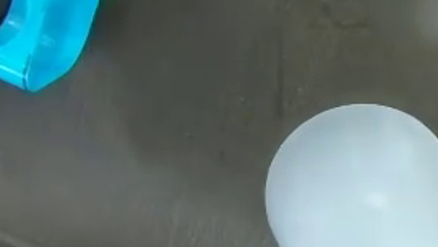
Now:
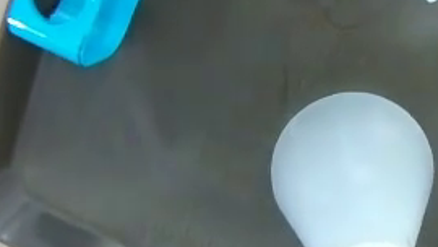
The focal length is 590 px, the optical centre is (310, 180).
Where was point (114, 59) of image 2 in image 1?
[73, 74]
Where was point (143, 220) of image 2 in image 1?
out of view
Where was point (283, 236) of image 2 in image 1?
out of view
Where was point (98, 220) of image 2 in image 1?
out of view
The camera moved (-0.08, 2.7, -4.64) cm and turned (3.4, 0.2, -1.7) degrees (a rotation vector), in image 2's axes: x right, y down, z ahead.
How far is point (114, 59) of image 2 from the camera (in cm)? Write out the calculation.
Match in image 1: (73, 74)
Lens distortion: too large to triangulate
Depth ≈ 29.7 cm
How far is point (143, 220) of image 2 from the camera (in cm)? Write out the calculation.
Match in image 1: out of view, so can't triangulate
Depth ≈ 33.1 cm
